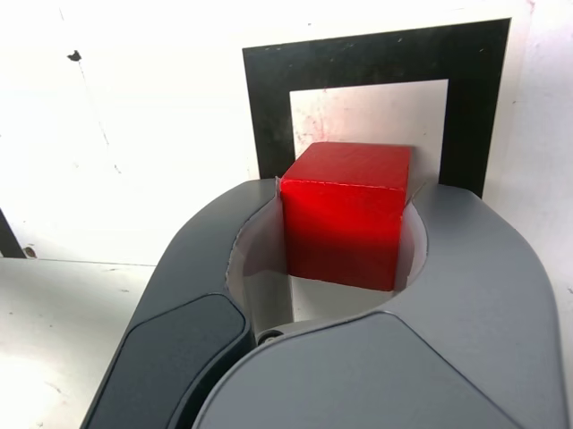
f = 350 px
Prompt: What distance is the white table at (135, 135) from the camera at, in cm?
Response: Approximately 17.1 cm.

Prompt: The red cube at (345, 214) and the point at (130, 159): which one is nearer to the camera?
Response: I'd say the red cube at (345, 214).

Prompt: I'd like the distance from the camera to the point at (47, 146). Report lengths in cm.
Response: It's about 18.5 cm away.

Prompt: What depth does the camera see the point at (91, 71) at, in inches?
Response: It's 6.3 in away.

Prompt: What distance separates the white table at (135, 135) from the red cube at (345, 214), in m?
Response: Around 0.116 m.

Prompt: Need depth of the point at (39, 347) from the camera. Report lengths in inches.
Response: The depth is 10.8 in.

